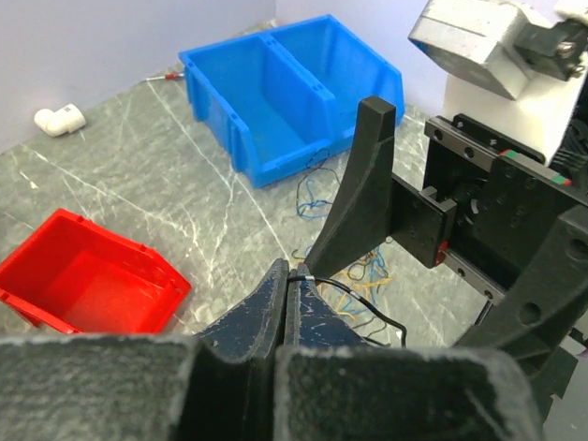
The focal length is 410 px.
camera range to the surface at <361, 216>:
9 in
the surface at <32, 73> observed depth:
24 in
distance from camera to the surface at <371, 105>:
8 in
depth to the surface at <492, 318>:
7 in
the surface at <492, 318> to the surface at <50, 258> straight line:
20 in
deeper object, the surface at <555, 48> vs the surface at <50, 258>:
the surface at <50, 258>
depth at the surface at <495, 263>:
9 in
